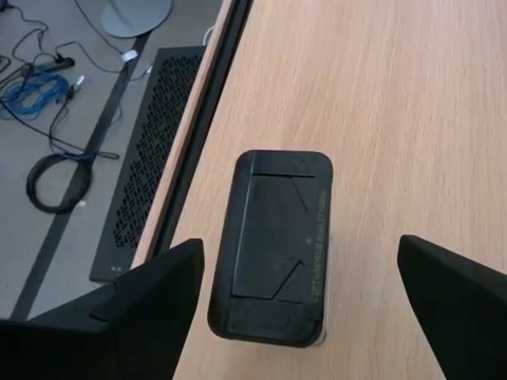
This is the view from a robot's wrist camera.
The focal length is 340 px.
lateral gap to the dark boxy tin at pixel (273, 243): 0.011 m to the left
